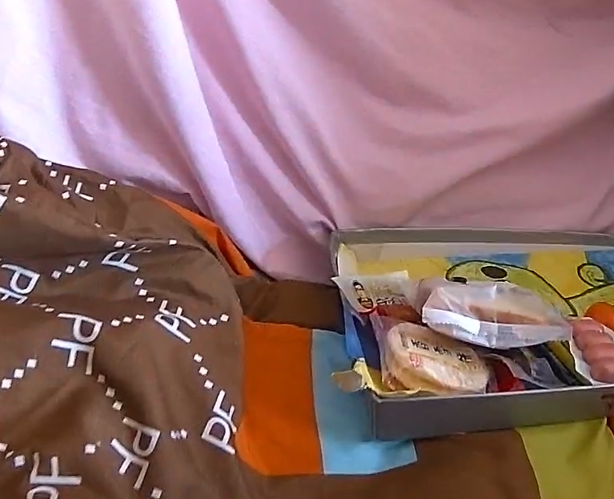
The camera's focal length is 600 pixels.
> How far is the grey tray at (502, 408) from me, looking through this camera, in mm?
349
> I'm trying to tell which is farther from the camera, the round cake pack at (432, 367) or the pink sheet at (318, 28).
pink sheet
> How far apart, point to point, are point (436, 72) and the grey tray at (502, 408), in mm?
341
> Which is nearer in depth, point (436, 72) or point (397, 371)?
point (397, 371)
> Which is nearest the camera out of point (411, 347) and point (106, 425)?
point (106, 425)
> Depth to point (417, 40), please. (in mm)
552
